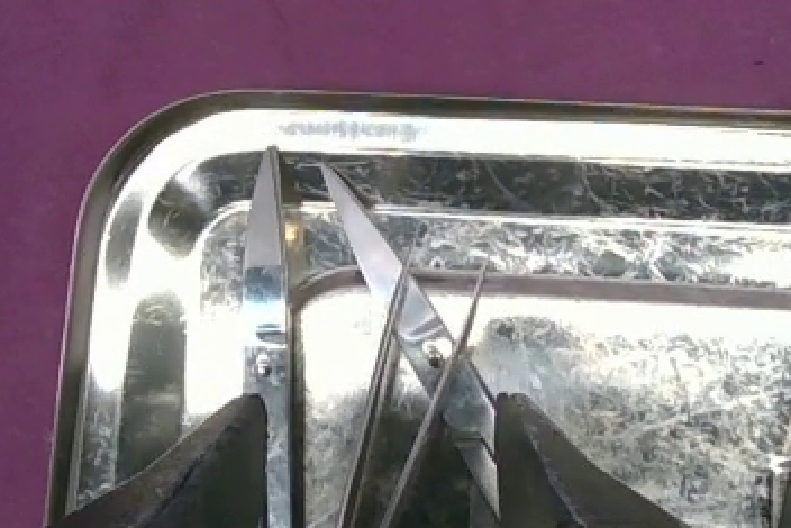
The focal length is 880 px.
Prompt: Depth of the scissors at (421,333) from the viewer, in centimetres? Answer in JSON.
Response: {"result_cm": 18.8}

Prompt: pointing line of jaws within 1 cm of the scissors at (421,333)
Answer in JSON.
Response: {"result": false}

